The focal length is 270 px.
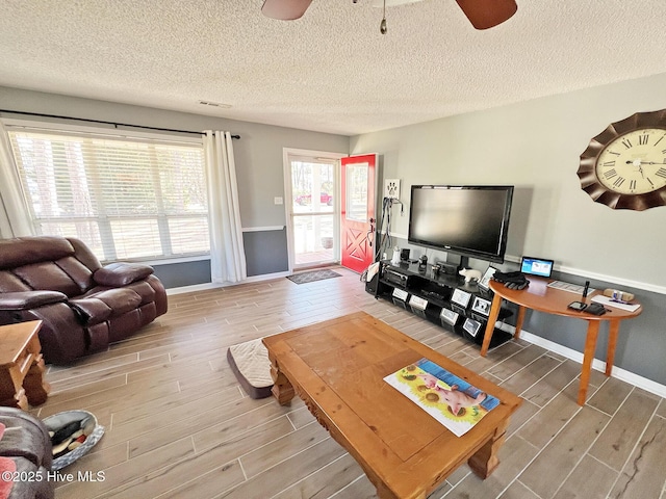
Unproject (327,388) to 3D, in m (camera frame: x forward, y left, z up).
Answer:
(1.33, 0.03, -0.69)

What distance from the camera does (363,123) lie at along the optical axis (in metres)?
3.65

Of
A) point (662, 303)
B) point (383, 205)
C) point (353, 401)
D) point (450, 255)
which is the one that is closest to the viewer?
point (353, 401)

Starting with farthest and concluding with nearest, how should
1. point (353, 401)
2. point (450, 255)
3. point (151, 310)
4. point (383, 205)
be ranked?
point (383, 205)
point (450, 255)
point (151, 310)
point (353, 401)

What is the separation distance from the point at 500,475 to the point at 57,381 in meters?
2.95

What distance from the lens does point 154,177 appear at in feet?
10.8

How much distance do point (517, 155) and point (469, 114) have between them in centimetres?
72

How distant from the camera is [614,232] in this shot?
205 cm

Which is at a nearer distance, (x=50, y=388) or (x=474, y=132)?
(x=50, y=388)

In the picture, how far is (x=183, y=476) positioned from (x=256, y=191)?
131 inches

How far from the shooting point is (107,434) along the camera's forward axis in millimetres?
1557

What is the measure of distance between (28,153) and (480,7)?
13.1 ft

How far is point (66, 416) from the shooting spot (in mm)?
1603

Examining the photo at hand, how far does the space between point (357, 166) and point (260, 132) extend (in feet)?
5.15

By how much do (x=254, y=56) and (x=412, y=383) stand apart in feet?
7.30

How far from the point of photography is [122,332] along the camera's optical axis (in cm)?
240

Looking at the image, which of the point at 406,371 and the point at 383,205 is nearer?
the point at 406,371

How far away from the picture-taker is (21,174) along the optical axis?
269cm

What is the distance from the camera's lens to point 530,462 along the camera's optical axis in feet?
4.65

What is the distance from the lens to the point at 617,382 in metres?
2.02

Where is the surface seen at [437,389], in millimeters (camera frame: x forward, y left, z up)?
(1309, -512, -685)

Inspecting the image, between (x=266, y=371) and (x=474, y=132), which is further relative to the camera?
(x=474, y=132)

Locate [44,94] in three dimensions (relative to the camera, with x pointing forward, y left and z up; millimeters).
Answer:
(2670, 2884, 1554)
